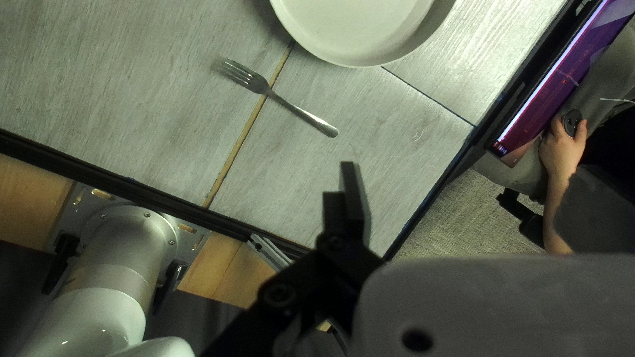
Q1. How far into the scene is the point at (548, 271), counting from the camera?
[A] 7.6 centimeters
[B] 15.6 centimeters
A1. [A] 7.6 centimeters

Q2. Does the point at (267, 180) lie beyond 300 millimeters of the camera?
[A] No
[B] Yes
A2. [B] Yes

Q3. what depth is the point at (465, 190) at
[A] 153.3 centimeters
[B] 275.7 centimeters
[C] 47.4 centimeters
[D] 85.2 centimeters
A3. [A] 153.3 centimeters

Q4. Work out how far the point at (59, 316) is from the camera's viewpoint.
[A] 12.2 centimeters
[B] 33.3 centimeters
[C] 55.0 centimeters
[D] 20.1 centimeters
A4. [B] 33.3 centimeters

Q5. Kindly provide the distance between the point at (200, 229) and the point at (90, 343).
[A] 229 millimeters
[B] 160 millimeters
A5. [A] 229 millimeters

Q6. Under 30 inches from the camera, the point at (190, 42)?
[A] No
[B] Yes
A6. [B] Yes

